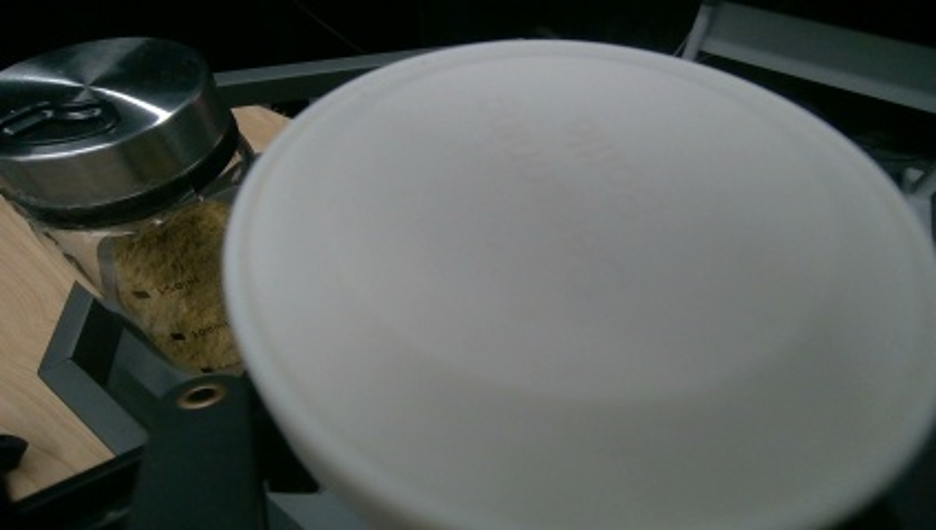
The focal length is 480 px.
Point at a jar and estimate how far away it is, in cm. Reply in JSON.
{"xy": [129, 153], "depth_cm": 10.7}
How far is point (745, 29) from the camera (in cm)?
146.4
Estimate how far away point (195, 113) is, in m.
0.116
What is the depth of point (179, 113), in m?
0.113
